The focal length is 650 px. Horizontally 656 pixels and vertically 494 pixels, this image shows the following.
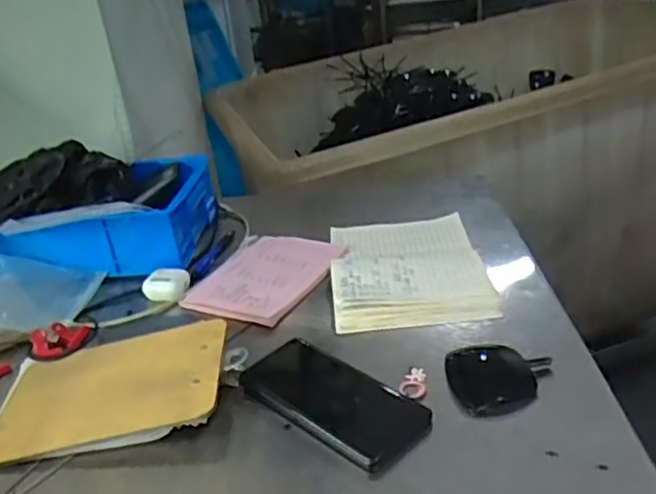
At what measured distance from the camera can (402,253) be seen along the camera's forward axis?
771mm

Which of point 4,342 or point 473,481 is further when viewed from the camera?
point 4,342

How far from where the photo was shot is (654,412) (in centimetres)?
173.3

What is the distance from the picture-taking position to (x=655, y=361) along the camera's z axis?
1764mm

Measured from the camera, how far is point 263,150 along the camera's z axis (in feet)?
3.85

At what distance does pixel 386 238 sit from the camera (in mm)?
836

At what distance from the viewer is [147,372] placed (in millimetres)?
602

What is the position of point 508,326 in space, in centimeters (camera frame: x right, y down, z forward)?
(17.4, 7.7, 63.0)

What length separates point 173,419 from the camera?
0.54 metres

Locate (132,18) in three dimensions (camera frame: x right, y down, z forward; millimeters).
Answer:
(-366, -428, 1223)

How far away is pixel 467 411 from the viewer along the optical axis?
1.807ft

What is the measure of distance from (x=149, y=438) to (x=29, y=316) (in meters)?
0.26

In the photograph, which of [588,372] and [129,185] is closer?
[588,372]

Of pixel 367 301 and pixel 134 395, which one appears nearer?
pixel 134 395

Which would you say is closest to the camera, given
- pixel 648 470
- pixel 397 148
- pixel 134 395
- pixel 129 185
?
pixel 648 470

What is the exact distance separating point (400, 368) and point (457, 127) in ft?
2.31

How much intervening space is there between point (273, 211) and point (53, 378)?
54.3 centimetres

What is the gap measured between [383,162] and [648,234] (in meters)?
0.89

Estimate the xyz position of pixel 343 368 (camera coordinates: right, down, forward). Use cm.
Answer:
(1.4, 11.0, 59.6)

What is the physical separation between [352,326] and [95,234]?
1.136ft

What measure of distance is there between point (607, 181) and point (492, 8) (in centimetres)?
143.1

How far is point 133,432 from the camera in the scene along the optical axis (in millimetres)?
541

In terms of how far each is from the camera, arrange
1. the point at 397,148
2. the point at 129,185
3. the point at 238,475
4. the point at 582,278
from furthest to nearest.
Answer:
the point at 582,278
the point at 397,148
the point at 129,185
the point at 238,475
